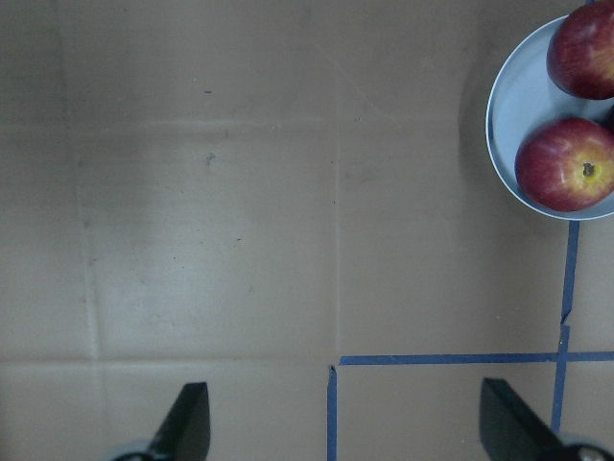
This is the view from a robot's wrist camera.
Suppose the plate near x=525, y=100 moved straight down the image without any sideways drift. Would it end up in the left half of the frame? no
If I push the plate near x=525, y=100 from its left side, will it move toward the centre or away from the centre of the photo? away from the centre
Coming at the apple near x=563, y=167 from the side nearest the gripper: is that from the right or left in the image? left
